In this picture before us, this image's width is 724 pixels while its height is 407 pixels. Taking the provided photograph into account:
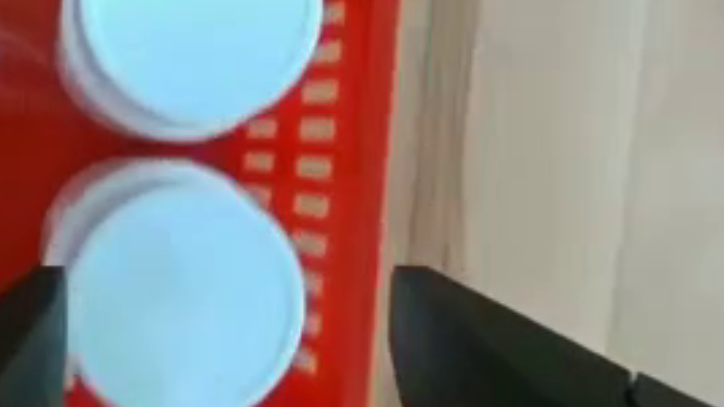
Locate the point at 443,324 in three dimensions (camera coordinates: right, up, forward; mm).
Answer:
(8, -12, 96)

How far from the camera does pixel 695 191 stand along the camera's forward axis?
239mm

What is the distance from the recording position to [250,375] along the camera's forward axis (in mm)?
112

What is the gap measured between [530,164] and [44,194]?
0.375ft

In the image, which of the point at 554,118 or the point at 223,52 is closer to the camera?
the point at 223,52

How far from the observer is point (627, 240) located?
0.234 meters

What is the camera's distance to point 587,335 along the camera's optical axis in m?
0.232

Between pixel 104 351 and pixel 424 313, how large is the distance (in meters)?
0.040

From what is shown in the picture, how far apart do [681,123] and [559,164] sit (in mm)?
34

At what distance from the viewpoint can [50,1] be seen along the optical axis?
0.177 meters

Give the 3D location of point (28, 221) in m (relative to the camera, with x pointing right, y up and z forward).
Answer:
(-0.071, -0.004, 0.180)

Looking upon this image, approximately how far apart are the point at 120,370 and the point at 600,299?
150mm

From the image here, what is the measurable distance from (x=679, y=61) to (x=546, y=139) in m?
0.040

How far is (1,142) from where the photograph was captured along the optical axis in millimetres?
177

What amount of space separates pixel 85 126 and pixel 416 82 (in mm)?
77

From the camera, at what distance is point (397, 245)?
0.214m

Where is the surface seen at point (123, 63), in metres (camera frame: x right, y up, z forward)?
(-0.035, 0.021, 0.126)

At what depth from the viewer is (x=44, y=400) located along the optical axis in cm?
8.5

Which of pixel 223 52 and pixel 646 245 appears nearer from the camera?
pixel 223 52

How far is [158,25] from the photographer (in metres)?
0.128
